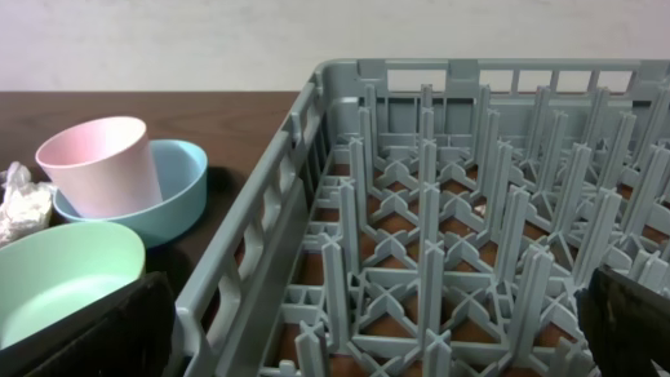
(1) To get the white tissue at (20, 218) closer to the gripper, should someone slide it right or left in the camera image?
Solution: right
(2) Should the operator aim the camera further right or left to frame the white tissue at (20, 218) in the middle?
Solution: left
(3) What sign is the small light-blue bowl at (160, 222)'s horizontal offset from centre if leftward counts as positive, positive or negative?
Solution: positive
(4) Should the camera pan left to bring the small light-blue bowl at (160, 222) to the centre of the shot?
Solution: yes
